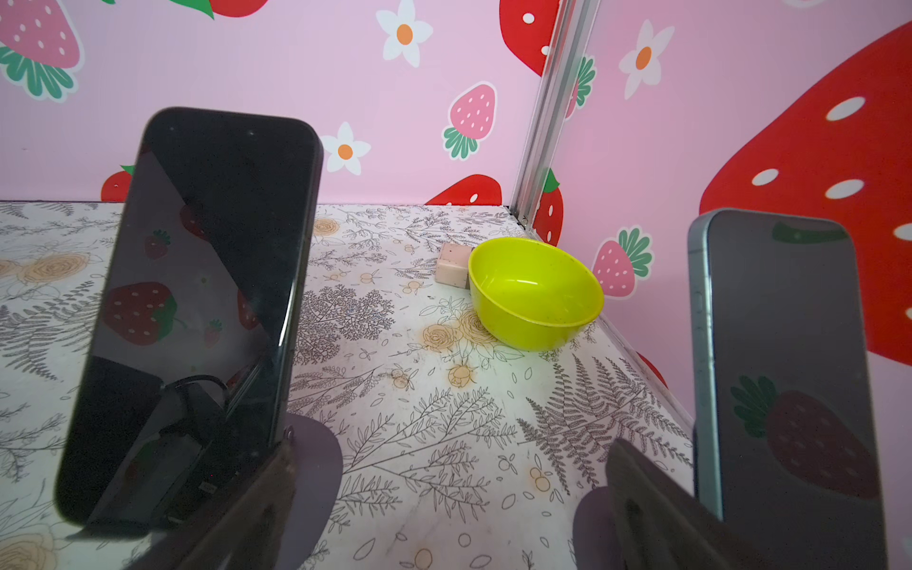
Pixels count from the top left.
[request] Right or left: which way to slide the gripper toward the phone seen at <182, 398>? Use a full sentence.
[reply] With the gripper as reference, the phone seen at <182, 398> sits to the left.
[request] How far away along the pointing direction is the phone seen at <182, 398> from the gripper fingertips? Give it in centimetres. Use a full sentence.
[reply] The approach depth from the fingertips to the phone seen at <182, 398> is about 2.6cm.
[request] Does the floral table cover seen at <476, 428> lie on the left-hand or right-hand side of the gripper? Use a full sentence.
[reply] Measured against the claw, the floral table cover lies right.
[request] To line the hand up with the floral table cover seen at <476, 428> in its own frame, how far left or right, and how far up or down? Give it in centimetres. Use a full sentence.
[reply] In the gripper's frame, pointing the fingers straight at the floral table cover seen at <476, 428> calls for a shift of 2.0cm to the right and 9.4cm down.
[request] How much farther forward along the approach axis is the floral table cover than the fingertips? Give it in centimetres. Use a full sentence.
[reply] The forward offset of the floral table cover from the gripper's fingertips along the gripper's pointing direction is 8.7cm.
